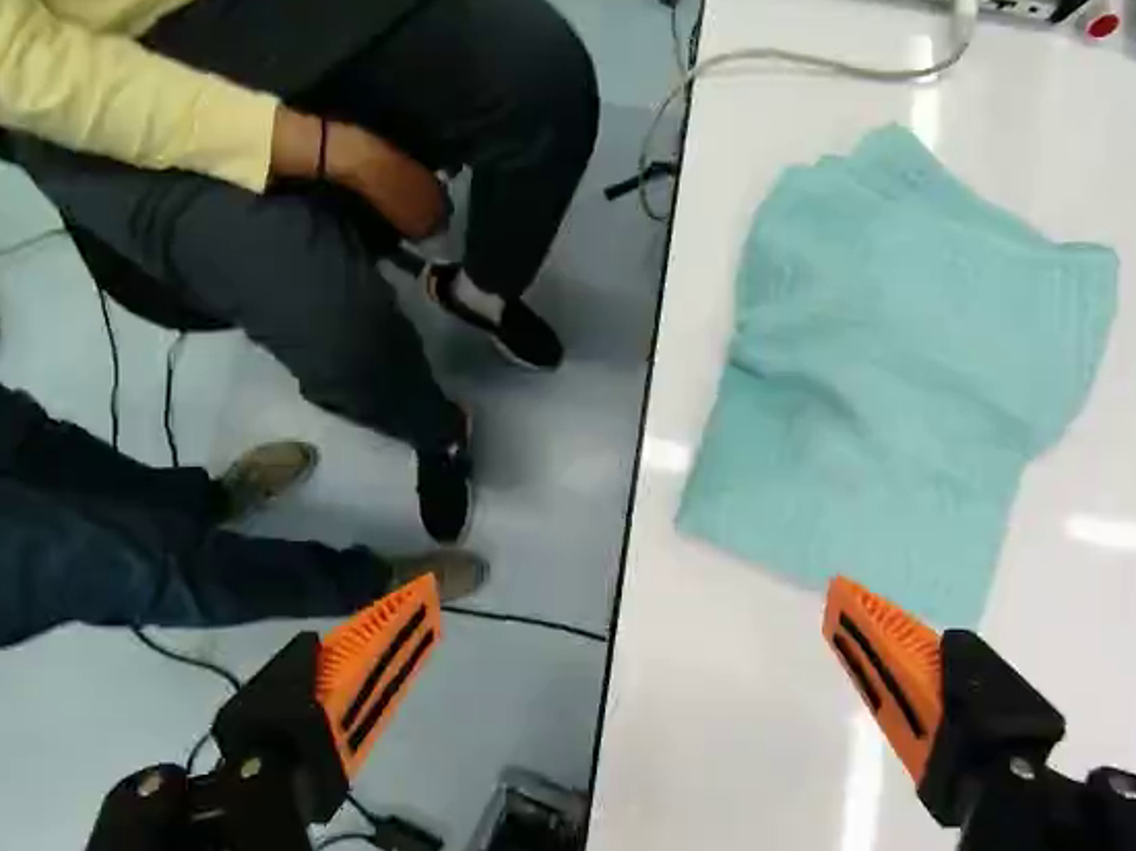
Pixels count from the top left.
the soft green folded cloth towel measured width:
6.8in
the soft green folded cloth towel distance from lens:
9.5in
